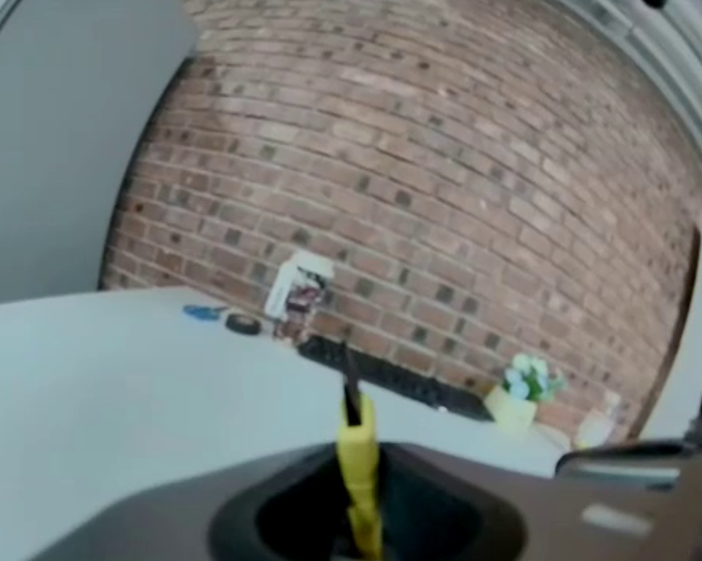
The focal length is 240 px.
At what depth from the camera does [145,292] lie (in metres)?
0.427

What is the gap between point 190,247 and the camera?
1.906 feet

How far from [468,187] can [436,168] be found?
9.1 centimetres

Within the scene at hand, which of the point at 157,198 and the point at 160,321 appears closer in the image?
the point at 160,321

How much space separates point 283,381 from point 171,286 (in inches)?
19.56

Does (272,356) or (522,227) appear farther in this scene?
(522,227)

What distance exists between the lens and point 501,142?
1.797 feet

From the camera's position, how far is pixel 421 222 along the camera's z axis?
55.8 centimetres

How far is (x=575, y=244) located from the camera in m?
0.540

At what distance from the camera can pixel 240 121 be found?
1.886 ft

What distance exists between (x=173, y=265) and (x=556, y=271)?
3.428 feet

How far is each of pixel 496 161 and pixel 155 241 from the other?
941 millimetres

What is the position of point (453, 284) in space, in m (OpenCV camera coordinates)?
(0.248, 0.005, 0.555)

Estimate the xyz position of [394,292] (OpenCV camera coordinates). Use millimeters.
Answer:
(103, 27, 561)

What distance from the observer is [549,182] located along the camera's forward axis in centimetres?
54.2

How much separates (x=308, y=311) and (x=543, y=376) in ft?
1.680

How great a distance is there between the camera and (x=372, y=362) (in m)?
0.507

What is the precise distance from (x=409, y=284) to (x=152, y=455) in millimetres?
540

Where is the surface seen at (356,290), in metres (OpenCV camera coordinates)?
(0.013, 0.024, 0.564)

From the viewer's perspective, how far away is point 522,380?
398mm
